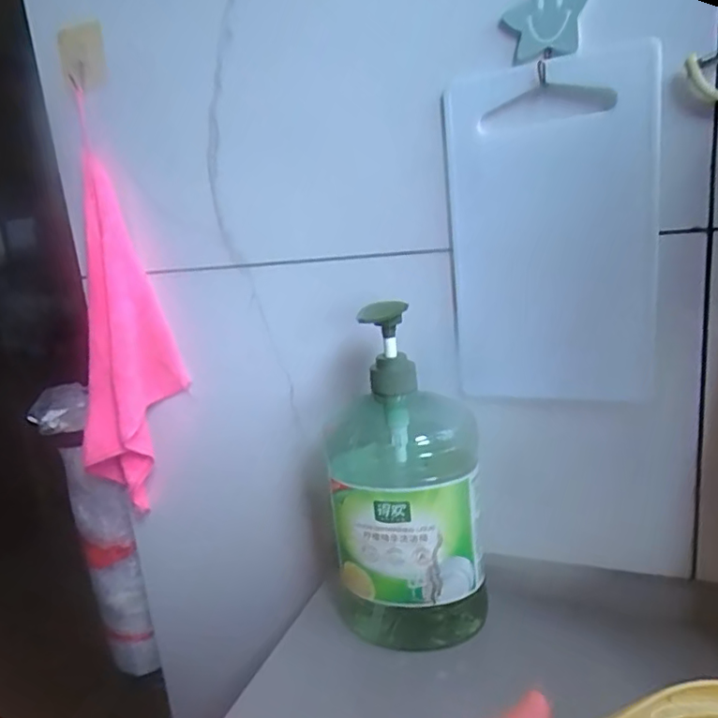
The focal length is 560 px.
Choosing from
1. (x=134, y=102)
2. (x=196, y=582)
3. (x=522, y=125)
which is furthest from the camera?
(x=196, y=582)

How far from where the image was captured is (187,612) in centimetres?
70.7

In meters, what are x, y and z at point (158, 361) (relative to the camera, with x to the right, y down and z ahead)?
(-0.213, 0.002, 0.600)

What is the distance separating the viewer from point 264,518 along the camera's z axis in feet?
2.035

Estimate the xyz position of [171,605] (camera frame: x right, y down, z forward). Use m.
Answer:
(-0.239, 0.313, 0.715)

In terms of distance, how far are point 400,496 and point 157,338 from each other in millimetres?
330

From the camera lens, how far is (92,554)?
736 millimetres

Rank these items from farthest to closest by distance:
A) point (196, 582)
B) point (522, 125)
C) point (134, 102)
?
point (196, 582), point (134, 102), point (522, 125)

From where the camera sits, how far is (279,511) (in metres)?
0.606

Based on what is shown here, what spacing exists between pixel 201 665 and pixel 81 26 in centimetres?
73.8

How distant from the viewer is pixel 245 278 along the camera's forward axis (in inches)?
22.02

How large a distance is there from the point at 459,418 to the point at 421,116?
0.245 meters

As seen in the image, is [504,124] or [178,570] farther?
[178,570]

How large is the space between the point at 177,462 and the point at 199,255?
0.241 metres

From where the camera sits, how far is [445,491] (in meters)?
0.415

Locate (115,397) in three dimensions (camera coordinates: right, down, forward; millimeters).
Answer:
(-246, 39, 568)

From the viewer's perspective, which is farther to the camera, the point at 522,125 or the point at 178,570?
the point at 178,570

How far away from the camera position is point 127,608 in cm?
73.9

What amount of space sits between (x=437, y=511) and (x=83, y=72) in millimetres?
547

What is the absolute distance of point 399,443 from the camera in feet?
1.449

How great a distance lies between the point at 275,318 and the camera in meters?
0.556

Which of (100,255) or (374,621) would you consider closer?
(374,621)
